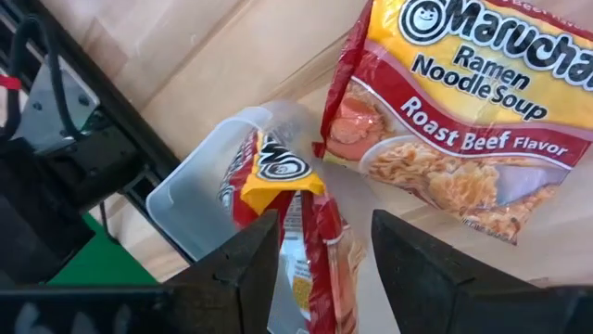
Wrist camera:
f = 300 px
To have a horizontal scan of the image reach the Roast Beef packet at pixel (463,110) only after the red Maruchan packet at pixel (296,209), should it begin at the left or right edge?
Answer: left
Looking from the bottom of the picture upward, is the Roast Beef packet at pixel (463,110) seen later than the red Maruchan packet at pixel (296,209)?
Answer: yes
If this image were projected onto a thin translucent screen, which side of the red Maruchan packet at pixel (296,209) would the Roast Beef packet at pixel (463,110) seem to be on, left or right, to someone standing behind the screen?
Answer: left
